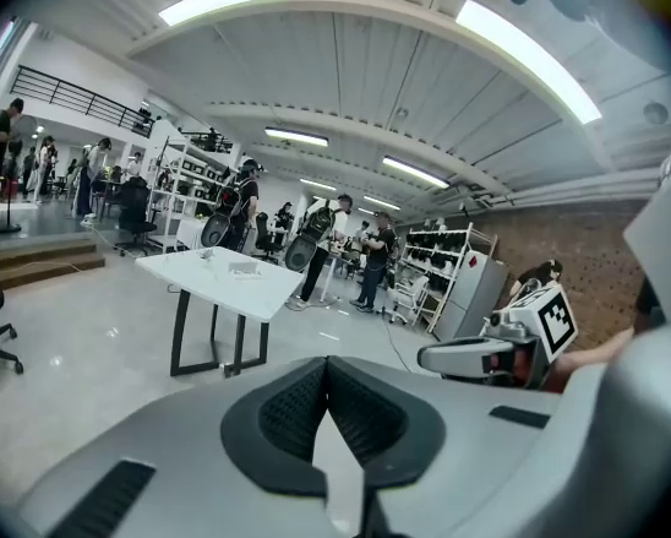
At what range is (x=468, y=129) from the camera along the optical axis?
5.735ft

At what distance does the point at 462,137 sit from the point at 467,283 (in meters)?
2.144

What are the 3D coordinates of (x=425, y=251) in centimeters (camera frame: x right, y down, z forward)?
(215.3, -41.0, 419.0)

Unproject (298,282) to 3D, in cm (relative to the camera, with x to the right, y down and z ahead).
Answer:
(-22.2, 8.0, 107.9)

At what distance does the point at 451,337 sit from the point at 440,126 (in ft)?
10.003

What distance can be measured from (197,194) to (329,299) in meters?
3.252

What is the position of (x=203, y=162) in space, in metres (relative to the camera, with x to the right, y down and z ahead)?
(-2.568, -2.117, 2.848)

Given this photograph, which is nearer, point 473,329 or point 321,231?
point 321,231

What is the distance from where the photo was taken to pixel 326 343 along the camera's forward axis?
185.9 centimetres

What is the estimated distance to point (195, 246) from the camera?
2167mm

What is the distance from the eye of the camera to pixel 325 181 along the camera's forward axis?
5055 millimetres

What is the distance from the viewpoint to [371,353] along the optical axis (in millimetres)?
1940

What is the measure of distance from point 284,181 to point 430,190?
4.124m

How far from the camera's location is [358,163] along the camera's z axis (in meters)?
4.259

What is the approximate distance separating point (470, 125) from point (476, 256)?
1.855 meters

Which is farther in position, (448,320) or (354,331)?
(448,320)

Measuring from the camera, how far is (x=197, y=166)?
2595 mm

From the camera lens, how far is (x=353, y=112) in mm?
2280

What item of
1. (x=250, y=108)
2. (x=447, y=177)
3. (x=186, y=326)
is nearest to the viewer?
(x=186, y=326)

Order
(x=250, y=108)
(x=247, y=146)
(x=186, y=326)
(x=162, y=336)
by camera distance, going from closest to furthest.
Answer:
1. (x=162, y=336)
2. (x=186, y=326)
3. (x=250, y=108)
4. (x=247, y=146)

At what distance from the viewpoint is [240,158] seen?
4150 millimetres

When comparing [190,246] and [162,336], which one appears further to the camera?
[190,246]

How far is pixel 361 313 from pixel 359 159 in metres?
3.459
